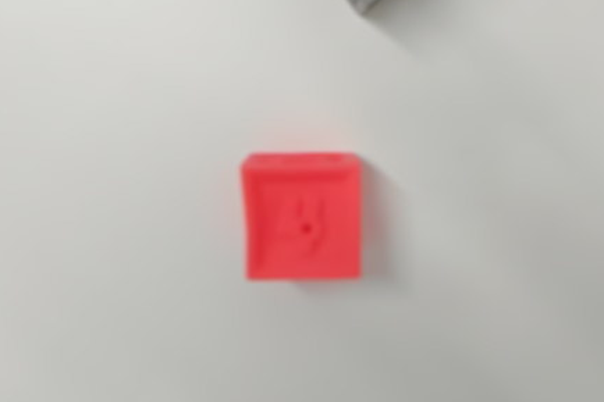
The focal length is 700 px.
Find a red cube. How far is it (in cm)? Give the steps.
Pixel: (302, 196)
Endpoints: (247, 216), (361, 216)
Span in pixels = 361 - 247 = 114 px
Actual span: about 5.2 cm
Distance from the camera = focal length * actual span / span in pixels = 700 * 5.2 / 114 = 31.9 cm
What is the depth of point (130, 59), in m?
0.35
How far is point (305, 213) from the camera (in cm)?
32.1
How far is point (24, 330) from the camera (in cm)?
38.7
